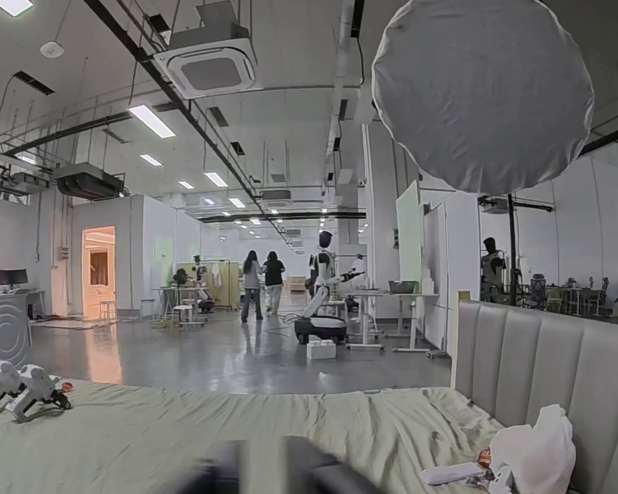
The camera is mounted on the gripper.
Tell me the distance between the camera and the bed at [136, 449]. Give it in feet. Round it. Write numbers in words. two feet
How far does the camera sit from point [236, 300]? Give it in feet. Round it. Write numbers in words. twenty-four feet
Find the depth of point [237, 30]. Give it in feet. Round it. Write numbers in words. ten feet
What's the distance to point [404, 324] from the camera position? Give it in feet. Round it. Write numbers in words. seventeen feet
